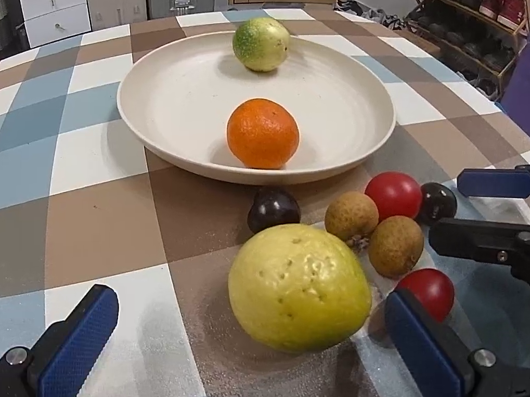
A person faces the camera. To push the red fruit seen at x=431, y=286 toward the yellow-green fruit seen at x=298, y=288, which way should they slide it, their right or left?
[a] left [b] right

b

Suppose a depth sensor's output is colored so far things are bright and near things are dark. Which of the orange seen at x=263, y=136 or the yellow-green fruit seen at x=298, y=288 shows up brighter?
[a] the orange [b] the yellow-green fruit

a

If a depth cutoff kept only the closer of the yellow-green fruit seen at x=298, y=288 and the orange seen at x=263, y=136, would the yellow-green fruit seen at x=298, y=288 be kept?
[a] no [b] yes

b

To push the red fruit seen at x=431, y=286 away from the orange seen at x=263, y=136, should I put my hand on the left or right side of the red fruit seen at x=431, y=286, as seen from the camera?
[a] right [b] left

b

